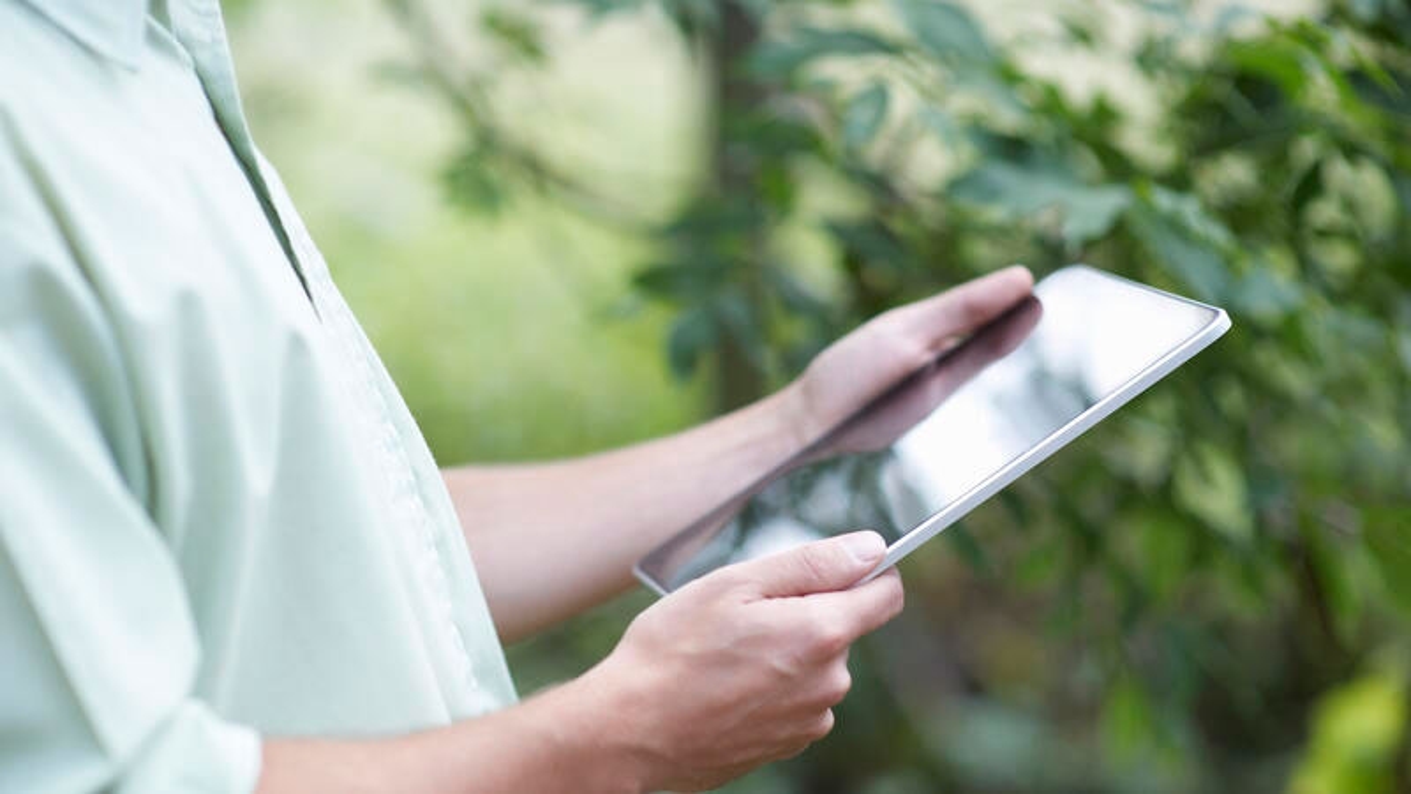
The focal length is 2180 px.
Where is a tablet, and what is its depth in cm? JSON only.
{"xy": [955, 424], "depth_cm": 81.8}
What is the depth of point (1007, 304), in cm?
87.1
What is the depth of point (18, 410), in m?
0.586
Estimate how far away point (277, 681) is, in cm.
65.3
